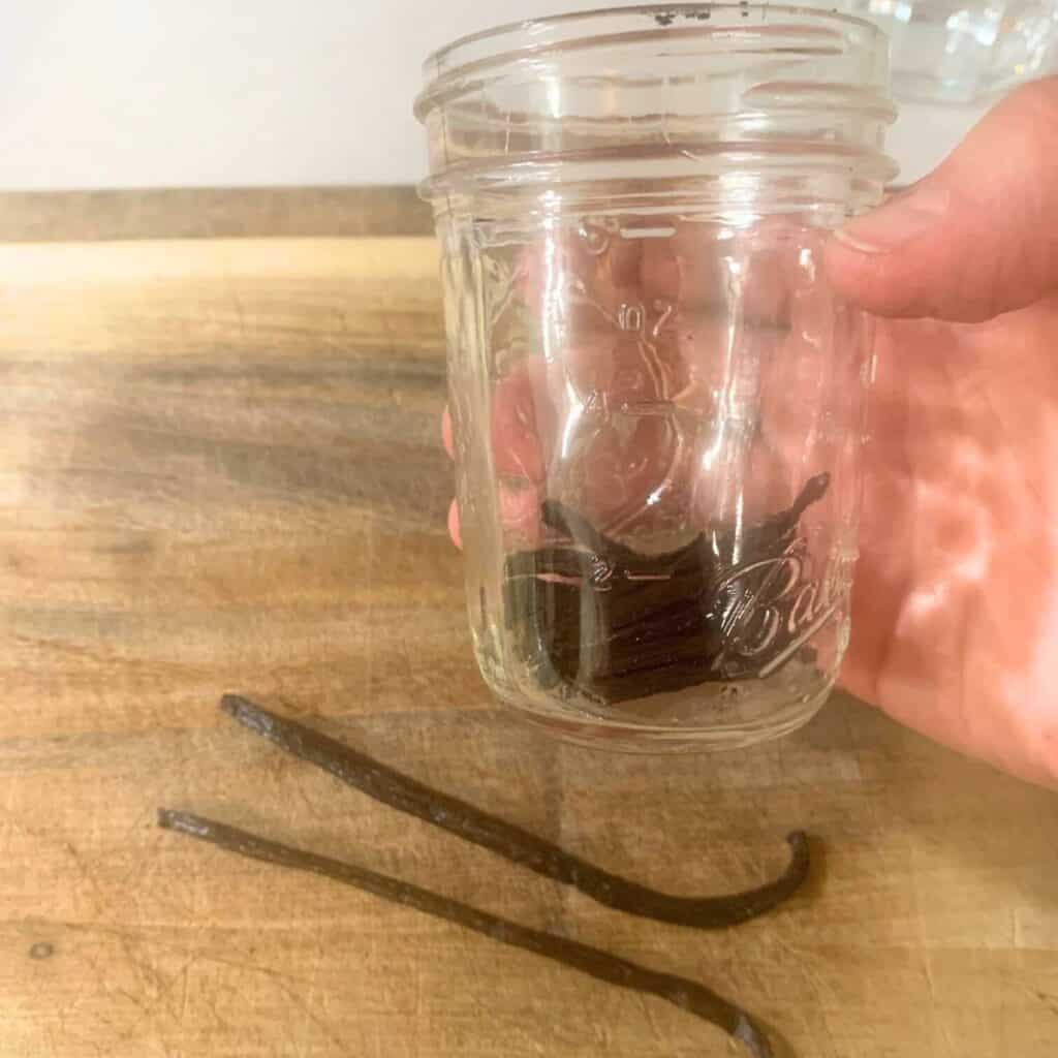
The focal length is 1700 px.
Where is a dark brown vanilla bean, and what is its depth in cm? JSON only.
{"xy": [514, 834], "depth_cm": 37.0}
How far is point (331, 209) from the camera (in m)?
0.401
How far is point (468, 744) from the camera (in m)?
0.378
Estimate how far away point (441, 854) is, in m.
0.370
